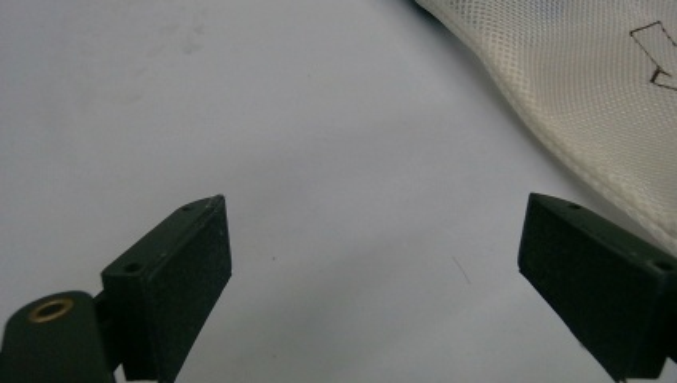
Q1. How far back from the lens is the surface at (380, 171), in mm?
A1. Roughly 177 mm

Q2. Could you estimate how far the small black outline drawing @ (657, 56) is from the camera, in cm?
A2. Roughly 23.1 cm

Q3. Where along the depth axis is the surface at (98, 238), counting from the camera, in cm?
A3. Roughly 15.0 cm

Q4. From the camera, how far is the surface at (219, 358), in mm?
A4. Roughly 126 mm

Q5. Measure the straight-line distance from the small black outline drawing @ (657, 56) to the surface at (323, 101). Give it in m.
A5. Roughly 0.227 m

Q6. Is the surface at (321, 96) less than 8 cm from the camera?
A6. No

